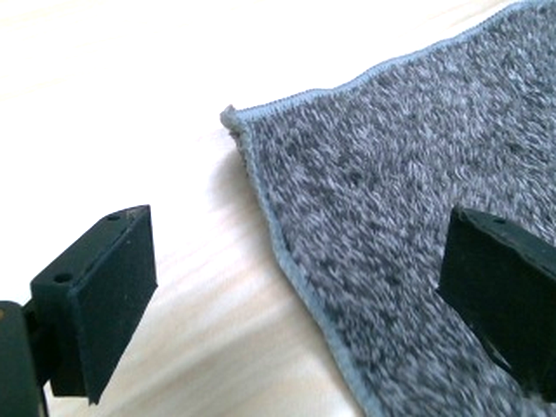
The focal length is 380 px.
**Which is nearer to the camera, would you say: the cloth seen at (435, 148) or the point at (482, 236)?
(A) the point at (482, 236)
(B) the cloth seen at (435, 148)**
(A) the point at (482, 236)

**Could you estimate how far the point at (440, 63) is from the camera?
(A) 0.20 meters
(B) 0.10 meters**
(A) 0.20 meters

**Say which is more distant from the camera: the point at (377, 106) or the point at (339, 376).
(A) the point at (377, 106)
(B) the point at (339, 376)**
(A) the point at (377, 106)

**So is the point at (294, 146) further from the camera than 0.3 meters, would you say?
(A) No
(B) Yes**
(A) No

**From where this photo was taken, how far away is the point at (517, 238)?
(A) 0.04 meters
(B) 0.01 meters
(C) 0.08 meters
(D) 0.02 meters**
(C) 0.08 meters

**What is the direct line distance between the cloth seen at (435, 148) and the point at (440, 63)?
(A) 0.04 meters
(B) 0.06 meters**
(B) 0.06 meters

